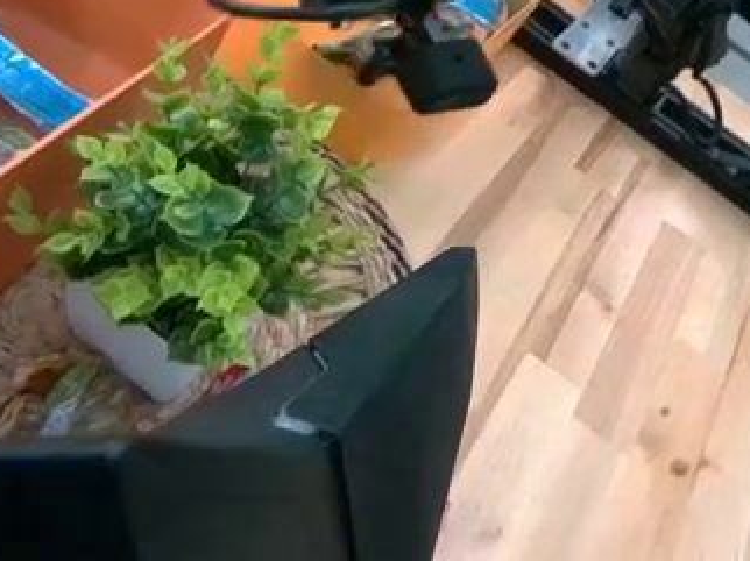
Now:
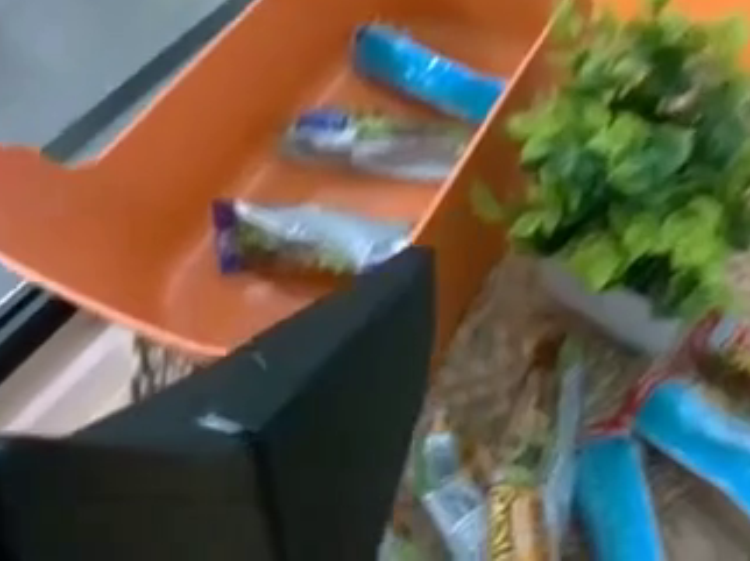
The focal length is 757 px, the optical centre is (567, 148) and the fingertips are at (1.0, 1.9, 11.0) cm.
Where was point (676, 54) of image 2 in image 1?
[264, 127]
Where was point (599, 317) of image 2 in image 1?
[113, 353]
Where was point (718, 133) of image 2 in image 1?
[281, 205]
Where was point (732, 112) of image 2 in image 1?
[298, 190]
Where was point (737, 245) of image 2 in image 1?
[270, 306]
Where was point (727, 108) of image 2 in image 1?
[294, 185]
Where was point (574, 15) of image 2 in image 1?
[179, 64]
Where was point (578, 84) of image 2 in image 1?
[163, 126]
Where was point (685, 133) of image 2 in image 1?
[247, 197]
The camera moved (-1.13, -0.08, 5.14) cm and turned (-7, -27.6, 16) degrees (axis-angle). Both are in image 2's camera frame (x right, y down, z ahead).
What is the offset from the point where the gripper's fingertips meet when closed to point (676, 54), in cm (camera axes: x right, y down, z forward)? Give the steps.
Match in image 1: (264, 127)
Lens distortion: small
Without the rotation = (264, 127) rotated by (7, 27.6, -16) degrees = (632, 68)
Shift in x = 632 − 676 = -44 px
Pixels from centre = 632 − 567 = 65 px
Depth = (focal length × move right − pixels from centre × move ahead) / shift = (757 × (-1.13) − 65 × 5.14) / (-44) = (-855.41 − 334.1) / (-44) = -1189.51 / (-44) = 27.0 cm
Right of the camera = (x − centre x) × depth / focal length = (676 − 567) × 27.0 / 757 = 3.9 cm
Down from the camera = (y − centre y) × depth / focal length = (54 − 148) × 27.0 / 757 = -3.4 cm
From the fingertips = (right, down, depth) − fingertips = (3.9, -3.4, 27.0) − (1.0, 1.9, 11.0) = (2.9, -5.3, 16.0) cm
Would closing now pinch that exact spot? no
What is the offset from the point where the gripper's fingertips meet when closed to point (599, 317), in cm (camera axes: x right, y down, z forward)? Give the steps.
Match in image 1: (113, 353)
Lens distortion: small, but the parallax is too slight for a reliable depth
Estimated depth ≈ 33.3 cm
Right of the camera = (x − centre x) × depth / focal length = (599 − 567) × 33.3 / 757 = 1.4 cm
Down from the camera = (y − centre y) × depth / focal length = (317 − 148) × 33.3 / 757 = 7.4 cm
From the fingertips = (right, down, depth) − fingertips = (1.4, 7.4, 33.3) − (1.0, 1.9, 11.0) = (0.4, 5.5, 22.3) cm
Would closing now pinch that exact spot? no
